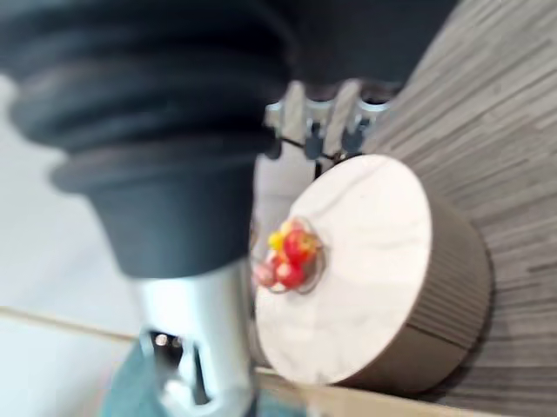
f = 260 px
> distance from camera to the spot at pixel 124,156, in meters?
0.060
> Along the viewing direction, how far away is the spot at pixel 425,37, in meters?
0.069
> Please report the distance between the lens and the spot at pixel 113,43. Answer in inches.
1.8
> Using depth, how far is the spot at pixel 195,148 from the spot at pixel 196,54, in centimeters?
1.9
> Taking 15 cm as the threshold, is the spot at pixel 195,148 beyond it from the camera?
no
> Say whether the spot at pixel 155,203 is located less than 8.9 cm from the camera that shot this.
no
